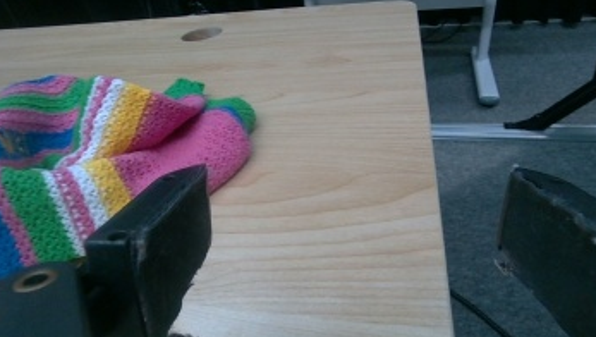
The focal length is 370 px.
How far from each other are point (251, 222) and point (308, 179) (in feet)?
0.14

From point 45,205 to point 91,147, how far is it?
0.05 metres

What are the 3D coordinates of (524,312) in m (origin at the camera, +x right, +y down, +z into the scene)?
(0.472, 0.298, 0.746)

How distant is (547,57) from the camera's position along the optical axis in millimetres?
1642

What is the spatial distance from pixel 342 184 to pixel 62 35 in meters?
0.54

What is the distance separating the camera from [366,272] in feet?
0.52

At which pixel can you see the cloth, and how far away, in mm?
(64, 171), 185 mm

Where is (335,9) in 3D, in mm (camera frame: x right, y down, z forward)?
(49, -202, 473)

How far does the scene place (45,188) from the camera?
0.17 metres

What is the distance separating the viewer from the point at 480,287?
0.81 meters

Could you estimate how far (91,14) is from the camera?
1605mm

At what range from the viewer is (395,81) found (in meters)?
0.29

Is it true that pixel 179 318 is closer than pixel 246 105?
Yes

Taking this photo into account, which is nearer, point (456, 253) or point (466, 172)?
point (456, 253)

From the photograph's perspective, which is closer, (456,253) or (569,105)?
(456,253)

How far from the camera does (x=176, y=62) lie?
398 mm

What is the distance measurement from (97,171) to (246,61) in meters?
0.22

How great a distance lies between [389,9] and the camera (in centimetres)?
44.5
